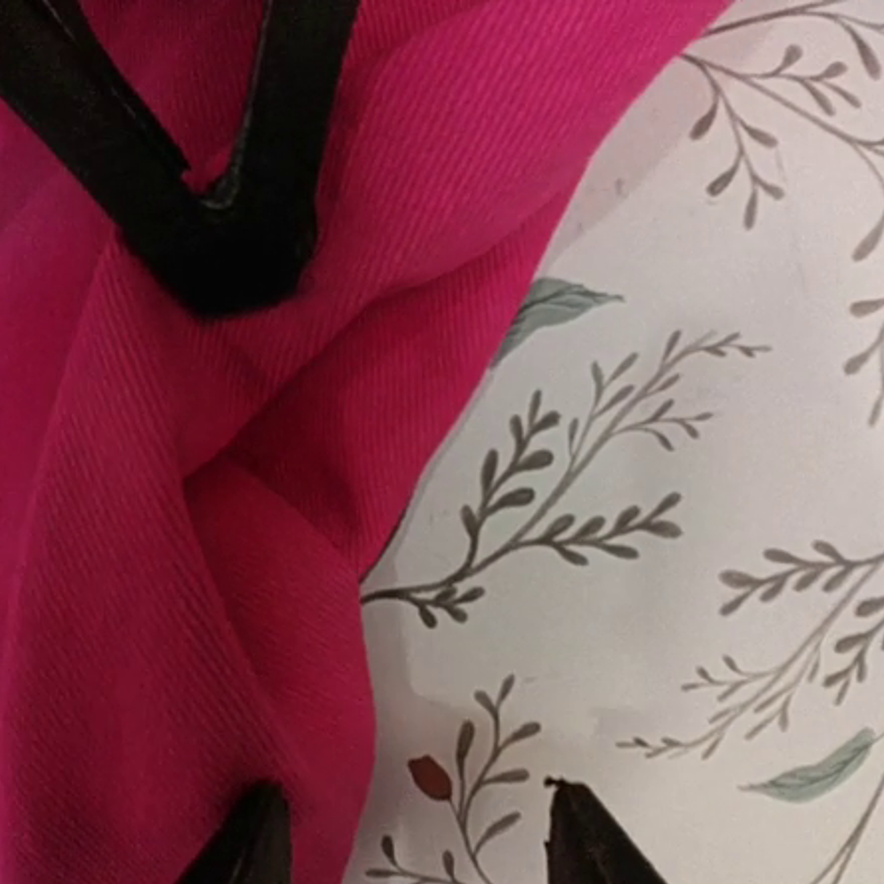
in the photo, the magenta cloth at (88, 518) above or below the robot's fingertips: Above.
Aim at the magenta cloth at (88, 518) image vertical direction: Up.
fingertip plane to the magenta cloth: 0.012 meters.
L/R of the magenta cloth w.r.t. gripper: Left.
